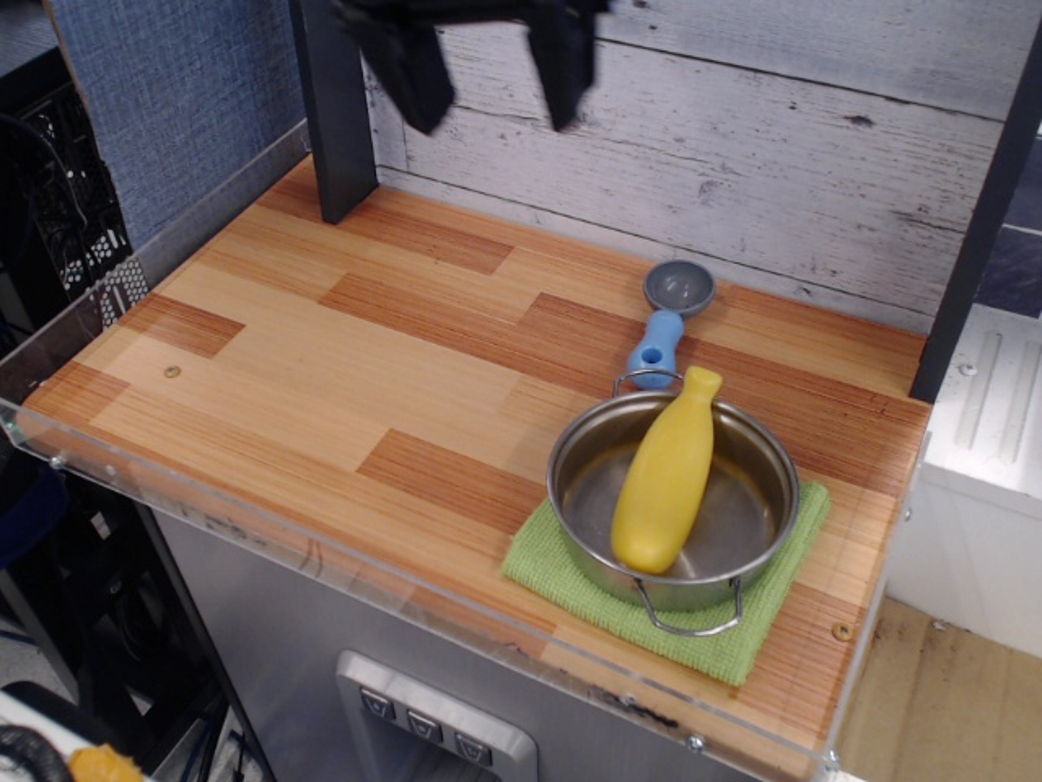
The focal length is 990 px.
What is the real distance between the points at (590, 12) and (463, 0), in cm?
4.4
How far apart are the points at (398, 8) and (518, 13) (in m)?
0.044
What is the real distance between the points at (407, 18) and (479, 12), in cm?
2.8
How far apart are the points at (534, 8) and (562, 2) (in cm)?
0.9
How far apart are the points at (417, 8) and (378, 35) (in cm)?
1.6
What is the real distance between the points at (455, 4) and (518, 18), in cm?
2.2
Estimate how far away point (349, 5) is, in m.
0.337
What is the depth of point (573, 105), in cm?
33.5
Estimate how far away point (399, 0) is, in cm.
33.7
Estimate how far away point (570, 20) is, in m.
0.313
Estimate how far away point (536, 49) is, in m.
0.319
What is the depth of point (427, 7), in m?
0.333
